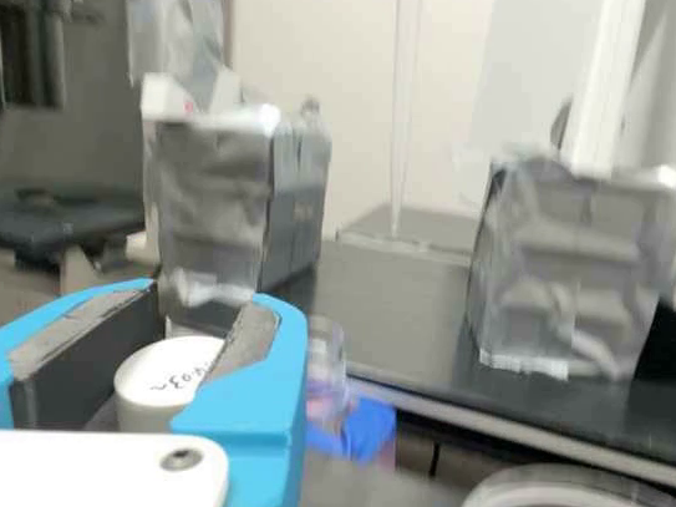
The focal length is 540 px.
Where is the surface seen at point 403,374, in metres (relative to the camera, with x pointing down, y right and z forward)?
(0.065, 0.035, 0.289)

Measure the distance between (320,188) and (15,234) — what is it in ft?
0.738

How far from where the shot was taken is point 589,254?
293 mm

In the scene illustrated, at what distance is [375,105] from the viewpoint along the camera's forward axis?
109.6cm

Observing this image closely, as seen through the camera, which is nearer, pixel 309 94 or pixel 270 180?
pixel 270 180

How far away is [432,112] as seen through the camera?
1062 millimetres

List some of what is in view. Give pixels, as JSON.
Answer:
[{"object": "white cap", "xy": [168, 376]}]

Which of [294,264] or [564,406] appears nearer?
[564,406]

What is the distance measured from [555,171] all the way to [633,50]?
70 millimetres

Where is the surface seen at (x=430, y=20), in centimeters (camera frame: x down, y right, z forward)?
(-43.9, 17.4, 102.9)

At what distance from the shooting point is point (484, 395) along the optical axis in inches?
10.77

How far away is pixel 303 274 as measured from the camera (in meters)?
0.436

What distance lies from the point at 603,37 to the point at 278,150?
0.196 m

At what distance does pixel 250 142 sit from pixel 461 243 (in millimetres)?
313

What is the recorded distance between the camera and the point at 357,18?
1072mm

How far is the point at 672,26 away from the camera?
1.069ft

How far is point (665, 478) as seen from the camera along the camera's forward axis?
0.237 metres
